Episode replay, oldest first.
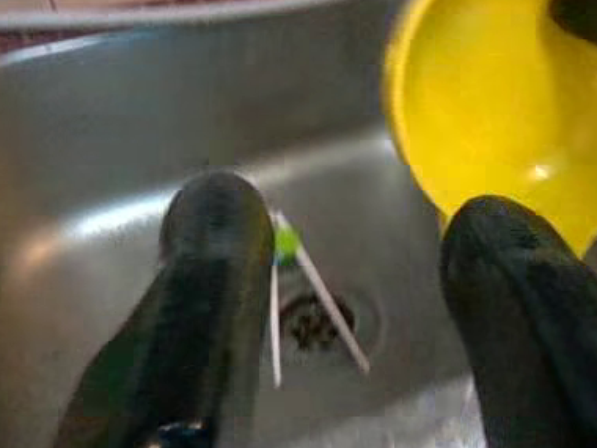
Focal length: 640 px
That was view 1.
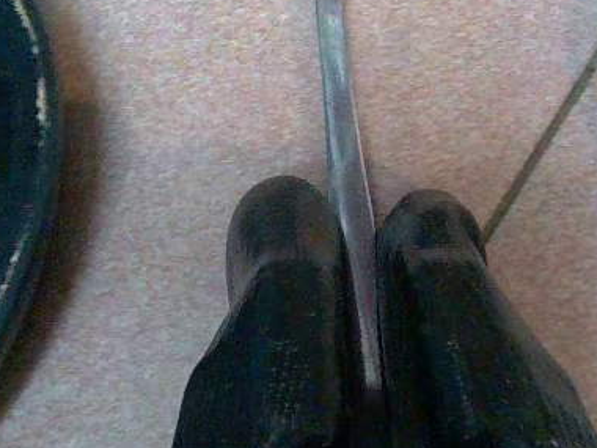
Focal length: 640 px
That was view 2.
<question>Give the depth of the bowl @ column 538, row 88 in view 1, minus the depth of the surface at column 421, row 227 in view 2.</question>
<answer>16cm</answer>
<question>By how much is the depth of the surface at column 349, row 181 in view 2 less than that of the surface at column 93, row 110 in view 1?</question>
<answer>29cm</answer>
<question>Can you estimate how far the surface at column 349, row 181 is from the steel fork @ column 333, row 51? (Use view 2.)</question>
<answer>around 3cm</answer>
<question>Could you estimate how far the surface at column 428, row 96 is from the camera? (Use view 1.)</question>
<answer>around 24cm</answer>
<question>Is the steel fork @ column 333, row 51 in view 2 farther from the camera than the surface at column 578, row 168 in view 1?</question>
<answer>no</answer>
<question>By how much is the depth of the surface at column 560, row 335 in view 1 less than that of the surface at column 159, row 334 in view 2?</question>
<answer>4cm</answer>
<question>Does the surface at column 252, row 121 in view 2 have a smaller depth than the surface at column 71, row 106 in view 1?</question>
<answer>yes</answer>
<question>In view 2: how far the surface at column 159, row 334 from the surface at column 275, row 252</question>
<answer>around 3cm</answer>
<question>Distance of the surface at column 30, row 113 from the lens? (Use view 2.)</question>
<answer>around 11cm</answer>
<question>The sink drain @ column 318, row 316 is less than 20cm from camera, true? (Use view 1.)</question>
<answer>no</answer>
